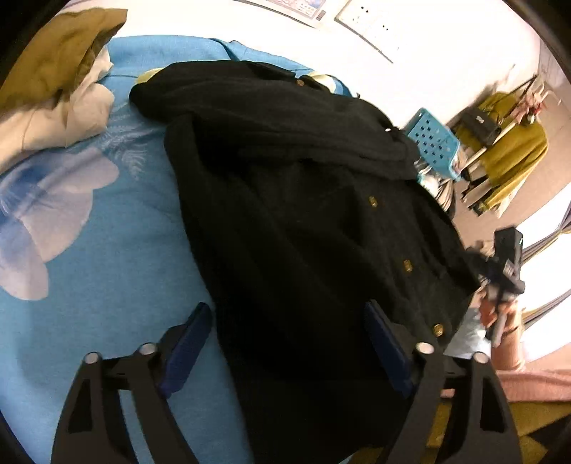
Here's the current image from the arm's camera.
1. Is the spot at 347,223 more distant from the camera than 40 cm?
No.
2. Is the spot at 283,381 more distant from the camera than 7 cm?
Yes.
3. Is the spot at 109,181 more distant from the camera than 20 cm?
No.
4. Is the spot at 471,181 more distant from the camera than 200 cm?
No.
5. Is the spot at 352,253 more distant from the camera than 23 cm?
No.
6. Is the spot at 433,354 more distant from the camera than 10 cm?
No.
